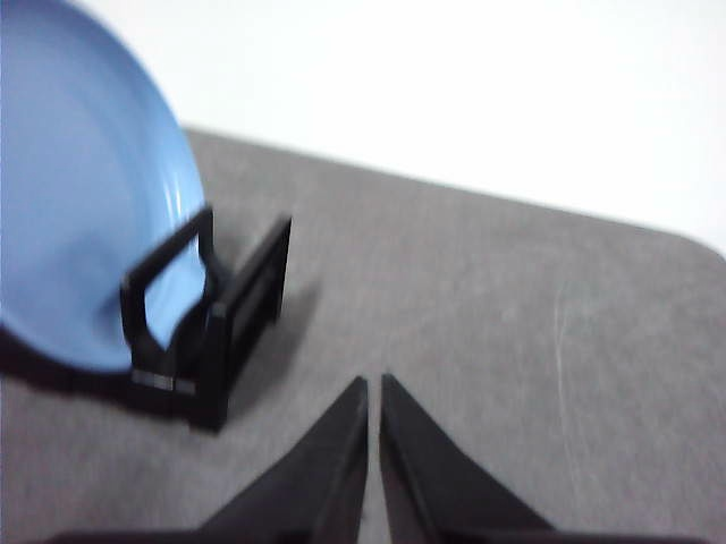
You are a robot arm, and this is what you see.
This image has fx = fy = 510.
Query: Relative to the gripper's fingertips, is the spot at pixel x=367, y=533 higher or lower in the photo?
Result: Lower
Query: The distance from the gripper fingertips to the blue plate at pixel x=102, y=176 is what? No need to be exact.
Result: Roughly 27cm
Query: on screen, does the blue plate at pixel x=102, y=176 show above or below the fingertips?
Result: Above
